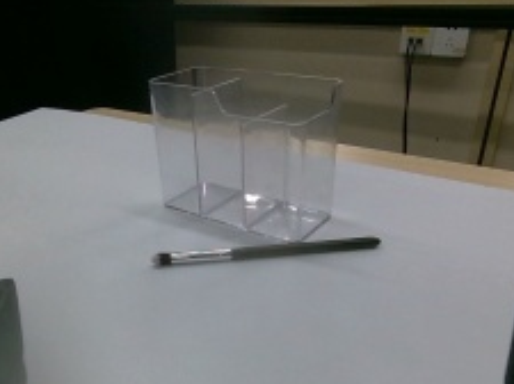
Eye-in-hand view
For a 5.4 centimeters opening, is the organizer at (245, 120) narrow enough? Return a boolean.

false

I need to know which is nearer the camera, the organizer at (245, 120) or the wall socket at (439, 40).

the organizer

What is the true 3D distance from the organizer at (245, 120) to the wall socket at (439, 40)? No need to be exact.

125 centimeters

